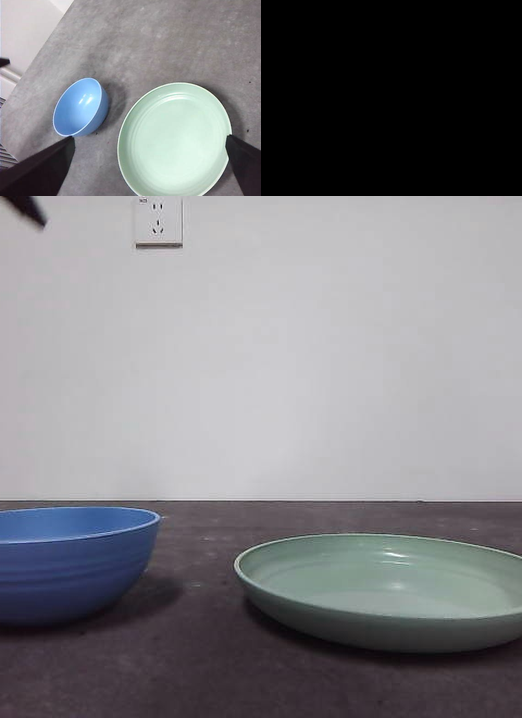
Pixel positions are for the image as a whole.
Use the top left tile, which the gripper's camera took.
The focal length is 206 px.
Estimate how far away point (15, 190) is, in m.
0.076
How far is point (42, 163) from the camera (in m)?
0.091
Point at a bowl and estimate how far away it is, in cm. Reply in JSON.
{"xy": [80, 107], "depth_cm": 50.4}
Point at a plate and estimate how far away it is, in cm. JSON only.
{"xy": [174, 141], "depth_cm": 35.2}
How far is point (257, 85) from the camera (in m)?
0.334
